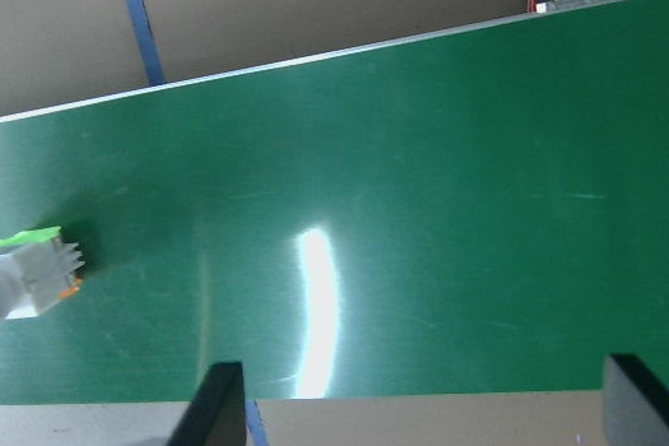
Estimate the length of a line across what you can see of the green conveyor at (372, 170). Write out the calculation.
True span ≈ 14.8 cm
Endpoints: (368, 50), (380, 394)
Span in the image = √((380 - 368)² + (394 - 50)²) = 344 px
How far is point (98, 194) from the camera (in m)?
0.272
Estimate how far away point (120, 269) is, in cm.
28.0
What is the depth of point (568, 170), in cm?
21.9
